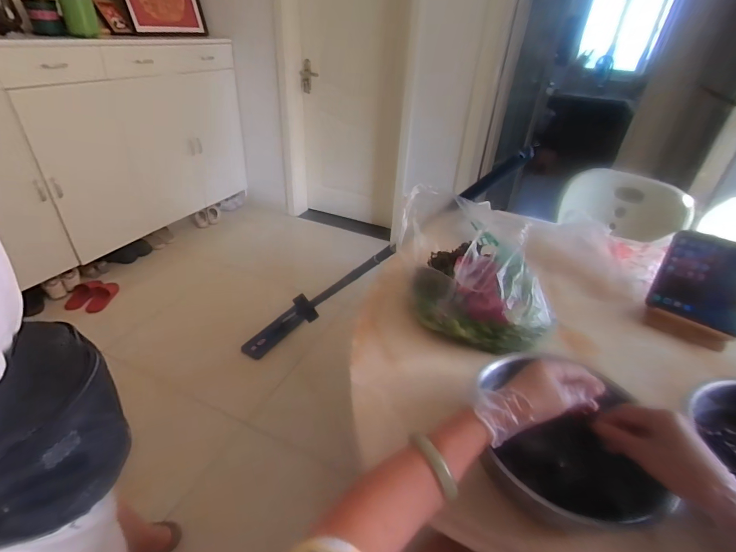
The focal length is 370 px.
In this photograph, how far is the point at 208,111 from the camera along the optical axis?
2.448 metres

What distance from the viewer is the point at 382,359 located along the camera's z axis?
61.1cm

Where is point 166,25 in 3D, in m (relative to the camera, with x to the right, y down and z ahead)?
(-1.217, -1.514, 2.258)

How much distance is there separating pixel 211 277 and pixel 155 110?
0.993 m

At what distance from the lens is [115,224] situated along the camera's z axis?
2.123 metres

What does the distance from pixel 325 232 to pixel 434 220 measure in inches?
51.85

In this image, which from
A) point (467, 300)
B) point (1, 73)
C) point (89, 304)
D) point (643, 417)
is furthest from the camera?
point (89, 304)

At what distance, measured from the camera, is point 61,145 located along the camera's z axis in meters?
1.742

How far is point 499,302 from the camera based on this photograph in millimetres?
609

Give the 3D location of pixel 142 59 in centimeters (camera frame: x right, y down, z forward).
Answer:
(-117.6, -113.4, 195.0)

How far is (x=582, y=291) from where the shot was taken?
91.7cm

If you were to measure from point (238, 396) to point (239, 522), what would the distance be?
18.70 inches

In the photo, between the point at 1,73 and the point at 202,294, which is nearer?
the point at 1,73

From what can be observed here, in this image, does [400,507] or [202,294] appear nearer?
[400,507]

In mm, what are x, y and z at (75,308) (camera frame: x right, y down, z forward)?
(-1455, 161, 1858)

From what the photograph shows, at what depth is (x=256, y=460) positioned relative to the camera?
3.956 feet

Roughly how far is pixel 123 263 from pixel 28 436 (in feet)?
7.414

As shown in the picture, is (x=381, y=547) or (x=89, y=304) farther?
(x=89, y=304)

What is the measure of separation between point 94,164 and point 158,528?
175.0 centimetres

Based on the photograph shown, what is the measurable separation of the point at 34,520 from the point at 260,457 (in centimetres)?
99.9

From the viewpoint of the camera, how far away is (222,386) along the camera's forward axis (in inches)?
60.55

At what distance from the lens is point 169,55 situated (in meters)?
2.078

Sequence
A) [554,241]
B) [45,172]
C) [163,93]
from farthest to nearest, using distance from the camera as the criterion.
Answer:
1. [163,93]
2. [45,172]
3. [554,241]
